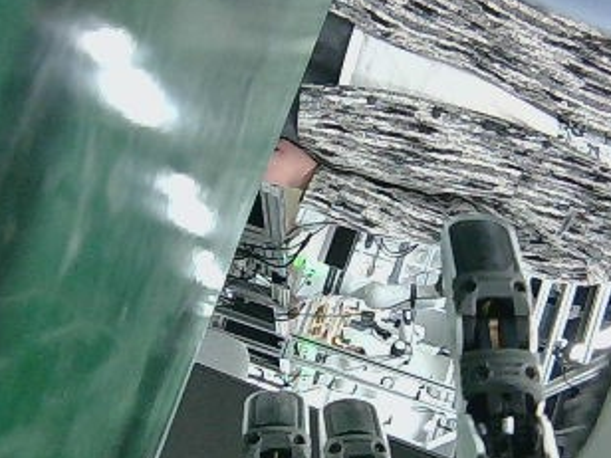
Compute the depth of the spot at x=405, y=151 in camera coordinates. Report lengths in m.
1.56
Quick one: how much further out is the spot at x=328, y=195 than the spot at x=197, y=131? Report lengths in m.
1.41
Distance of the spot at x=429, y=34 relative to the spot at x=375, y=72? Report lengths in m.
0.10
